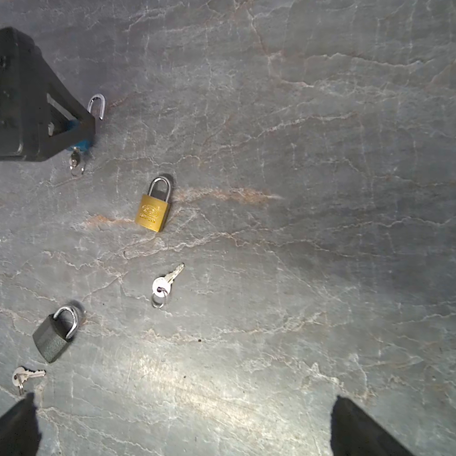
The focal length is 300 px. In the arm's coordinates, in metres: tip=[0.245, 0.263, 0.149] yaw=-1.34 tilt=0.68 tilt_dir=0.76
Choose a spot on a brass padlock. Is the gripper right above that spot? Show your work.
Brass padlock: at (153, 211)
Going straight down, the gripper lands at: (252, 336)
Gap right in the image ≈ -0.076 m
Gap up in the image ≈ 0.092 m
Image right, in the arm's axes = (cos(yaw), sin(yaw)) = (cos(-1.34), sin(-1.34)) = (0.229, -0.973)
Image up, in the arm's axes = (-sin(yaw), cos(yaw)) = (0.973, 0.229)
Move = gap right × image right + gap up × image up = -0.076 × (0.229, -0.973) + 0.092 × (0.973, 0.229) = (0.072, 0.095) m
Target = tip + move = (0.245, 0.263) + (0.072, 0.095) = (0.317, 0.358) m
Length of the move = √(0.072² + 0.095²) = 0.119 m
Lined up (within 0.02 m)? 0.119 ≥ 0.02, so no
